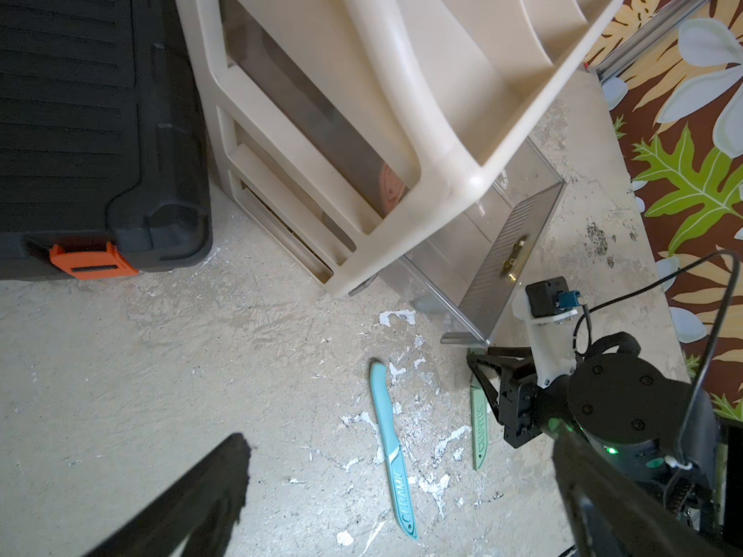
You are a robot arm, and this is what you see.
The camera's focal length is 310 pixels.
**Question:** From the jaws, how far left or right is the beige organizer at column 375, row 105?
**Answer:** left by 1.2 cm

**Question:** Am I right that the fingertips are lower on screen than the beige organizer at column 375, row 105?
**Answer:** yes

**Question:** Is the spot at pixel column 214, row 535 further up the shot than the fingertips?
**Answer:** no

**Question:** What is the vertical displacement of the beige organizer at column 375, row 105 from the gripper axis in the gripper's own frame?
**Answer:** up by 8.8 cm

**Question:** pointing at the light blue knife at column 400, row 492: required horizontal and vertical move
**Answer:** left by 0.5 cm, then down by 24.5 cm

